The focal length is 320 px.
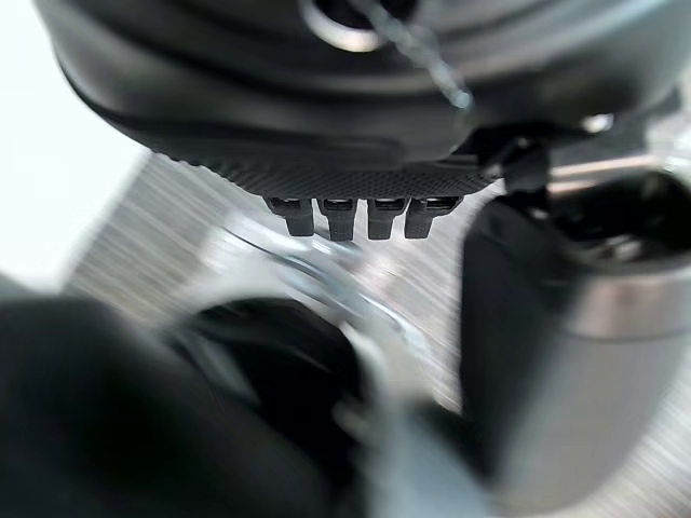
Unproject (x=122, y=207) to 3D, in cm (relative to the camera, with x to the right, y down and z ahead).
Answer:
(-43.7, -12.4, 59.0)

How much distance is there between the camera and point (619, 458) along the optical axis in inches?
2.21

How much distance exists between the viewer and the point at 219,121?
0.142 ft

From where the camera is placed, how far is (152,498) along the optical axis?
0.220ft

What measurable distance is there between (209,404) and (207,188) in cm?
60.5

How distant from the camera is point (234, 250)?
61.7 centimetres

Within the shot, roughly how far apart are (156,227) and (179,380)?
646 mm

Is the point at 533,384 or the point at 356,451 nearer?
the point at 533,384

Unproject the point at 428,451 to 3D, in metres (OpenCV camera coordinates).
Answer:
(0.013, 0.036, 0.066)

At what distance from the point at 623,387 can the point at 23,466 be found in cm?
10.7

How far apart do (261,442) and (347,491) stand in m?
0.020

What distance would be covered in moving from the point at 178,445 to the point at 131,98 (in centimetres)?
5.7

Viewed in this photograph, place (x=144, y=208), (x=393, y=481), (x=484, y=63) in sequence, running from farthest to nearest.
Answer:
(x=144, y=208), (x=393, y=481), (x=484, y=63)

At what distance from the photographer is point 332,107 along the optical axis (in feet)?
0.132

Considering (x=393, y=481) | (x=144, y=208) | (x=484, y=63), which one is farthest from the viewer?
(x=144, y=208)

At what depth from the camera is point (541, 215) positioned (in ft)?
0.148

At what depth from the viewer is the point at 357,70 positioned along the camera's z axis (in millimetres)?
37

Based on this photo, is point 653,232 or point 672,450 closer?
point 653,232

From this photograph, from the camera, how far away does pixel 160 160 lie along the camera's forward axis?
57.3 cm

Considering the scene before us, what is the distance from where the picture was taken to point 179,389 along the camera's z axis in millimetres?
66

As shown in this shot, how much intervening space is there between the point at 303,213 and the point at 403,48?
9.5cm

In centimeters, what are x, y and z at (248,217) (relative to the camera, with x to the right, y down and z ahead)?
(-21.1, -10.9, 60.2)

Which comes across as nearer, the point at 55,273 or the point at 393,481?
the point at 393,481
